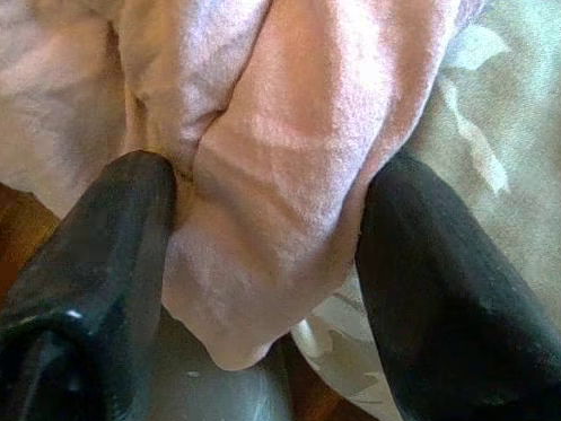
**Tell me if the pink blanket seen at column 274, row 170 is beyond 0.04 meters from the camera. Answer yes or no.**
yes

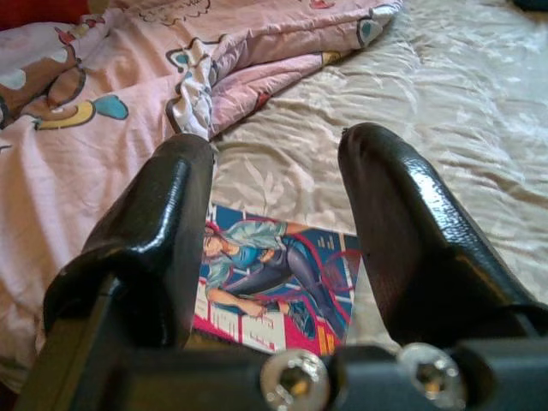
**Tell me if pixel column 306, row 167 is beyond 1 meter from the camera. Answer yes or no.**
no

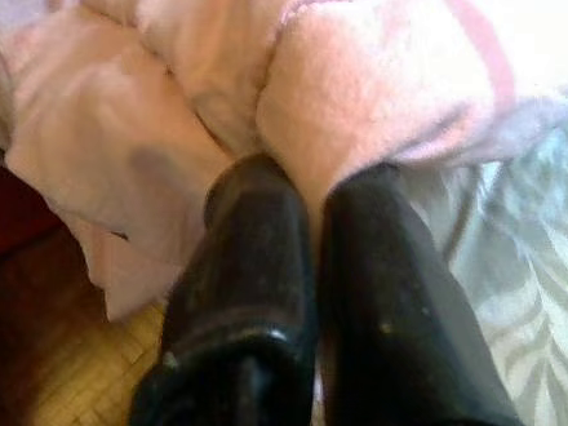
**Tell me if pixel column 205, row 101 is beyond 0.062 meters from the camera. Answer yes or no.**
yes

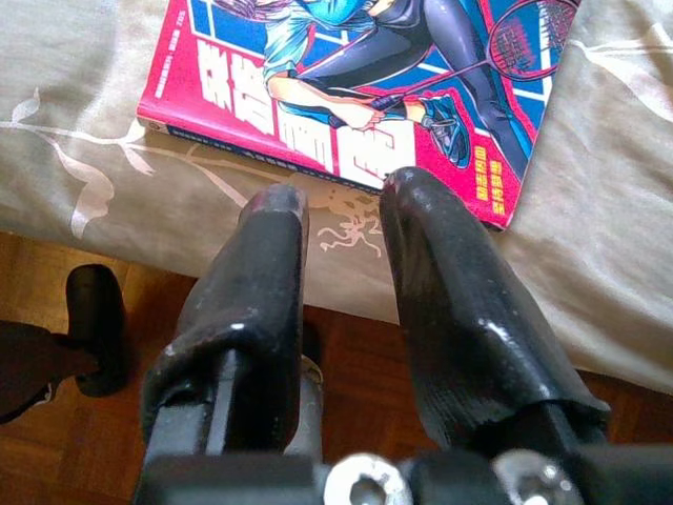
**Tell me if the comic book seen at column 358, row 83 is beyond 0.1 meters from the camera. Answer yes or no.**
yes

